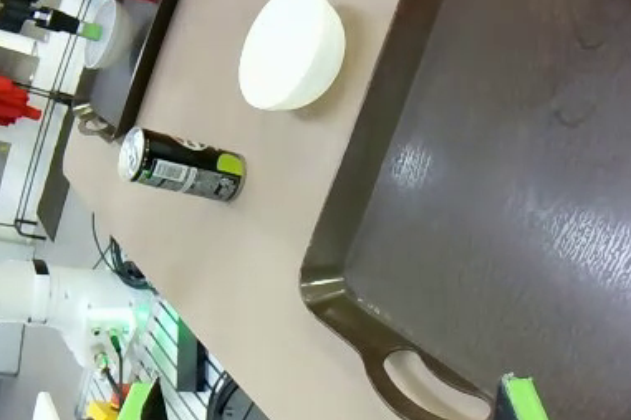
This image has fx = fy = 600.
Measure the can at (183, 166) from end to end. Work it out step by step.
Real span ~ 12.0 cm
Edge pixels: (122, 151), (242, 181)
Span in pixels = sqrt((242 - 122)**2 + (181 - 151)**2) = 124 px
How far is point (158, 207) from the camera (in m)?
0.727
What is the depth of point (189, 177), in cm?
55.2
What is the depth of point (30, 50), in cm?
399.6
